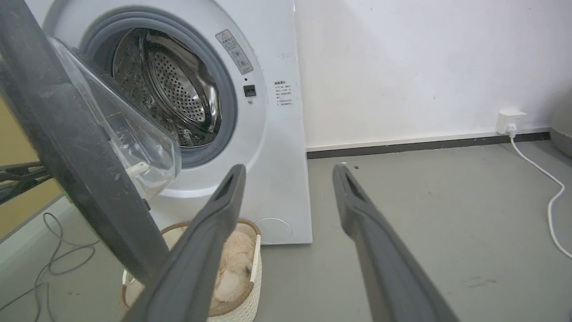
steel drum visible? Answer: Yes.
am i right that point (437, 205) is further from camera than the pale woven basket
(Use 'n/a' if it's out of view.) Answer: Yes.
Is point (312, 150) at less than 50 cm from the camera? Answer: No.
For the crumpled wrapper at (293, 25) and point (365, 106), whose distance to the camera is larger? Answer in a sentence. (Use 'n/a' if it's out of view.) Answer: n/a
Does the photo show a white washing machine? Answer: Yes.
